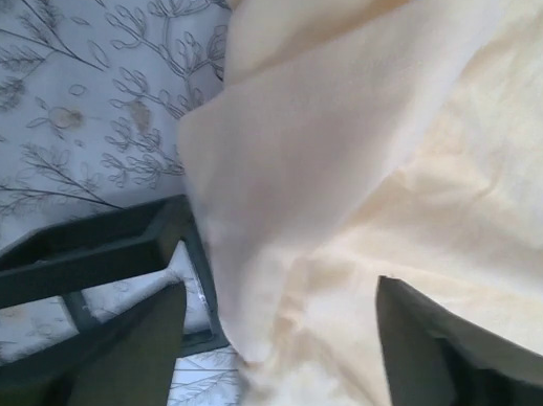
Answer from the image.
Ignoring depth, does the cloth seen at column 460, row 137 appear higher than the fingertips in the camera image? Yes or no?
Yes.

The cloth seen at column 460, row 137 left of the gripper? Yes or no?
No.

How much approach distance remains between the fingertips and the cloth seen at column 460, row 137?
Still 0.086m.

